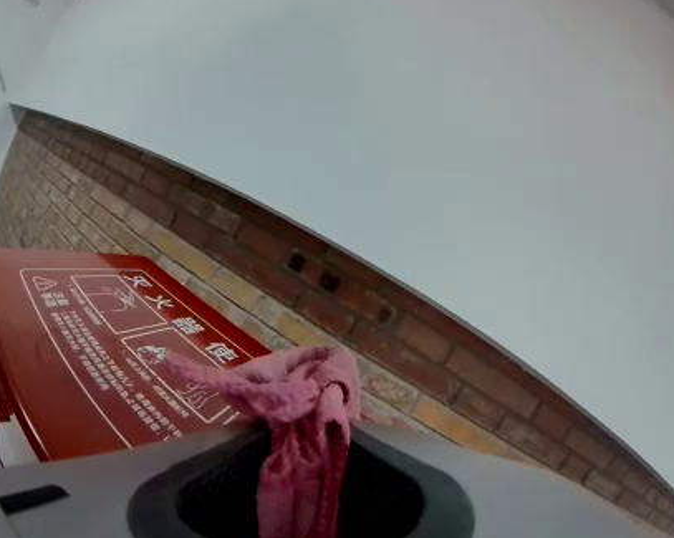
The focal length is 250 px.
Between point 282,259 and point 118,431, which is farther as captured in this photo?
point 282,259

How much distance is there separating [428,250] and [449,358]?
24.7cm

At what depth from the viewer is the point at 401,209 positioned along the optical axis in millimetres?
306

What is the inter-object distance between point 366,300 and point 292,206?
0.221 m

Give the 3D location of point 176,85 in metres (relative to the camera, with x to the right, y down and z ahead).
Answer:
(-0.296, -0.364, 0.367)

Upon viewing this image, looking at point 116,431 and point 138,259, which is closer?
point 116,431

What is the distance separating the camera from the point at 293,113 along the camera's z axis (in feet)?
1.088

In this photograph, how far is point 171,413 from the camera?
10.2 cm

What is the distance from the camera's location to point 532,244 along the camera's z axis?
280 mm

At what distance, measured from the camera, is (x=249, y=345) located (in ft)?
0.700

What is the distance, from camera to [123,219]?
1.759 feet

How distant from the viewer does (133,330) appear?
13.8cm

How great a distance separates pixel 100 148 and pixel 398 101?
3.014ft

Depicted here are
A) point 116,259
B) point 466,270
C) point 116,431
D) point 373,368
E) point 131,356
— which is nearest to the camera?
point 116,431

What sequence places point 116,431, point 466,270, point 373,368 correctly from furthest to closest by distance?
point 373,368
point 466,270
point 116,431

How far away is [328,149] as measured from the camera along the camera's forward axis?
1.059 ft

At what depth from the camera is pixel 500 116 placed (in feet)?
0.957

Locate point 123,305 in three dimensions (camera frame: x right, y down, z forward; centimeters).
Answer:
(-16.8, 2.6, 15.4)

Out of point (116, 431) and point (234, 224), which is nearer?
point (116, 431)

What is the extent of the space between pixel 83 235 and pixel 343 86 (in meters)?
0.841

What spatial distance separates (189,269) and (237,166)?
0.934 ft

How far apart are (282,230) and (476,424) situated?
549 mm

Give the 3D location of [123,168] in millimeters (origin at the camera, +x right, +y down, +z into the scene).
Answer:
(-611, -311, 555)
